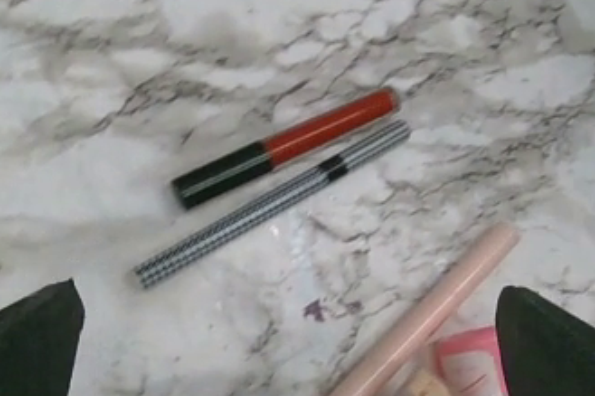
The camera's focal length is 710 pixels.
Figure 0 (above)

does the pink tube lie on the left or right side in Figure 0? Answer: right
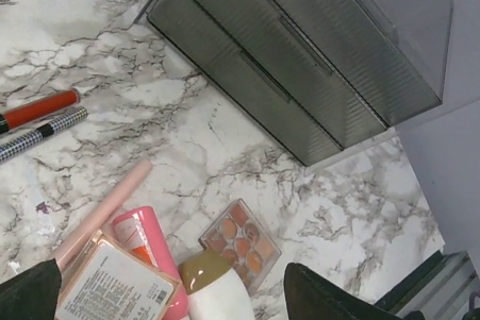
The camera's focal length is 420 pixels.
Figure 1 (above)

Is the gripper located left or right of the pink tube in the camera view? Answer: right
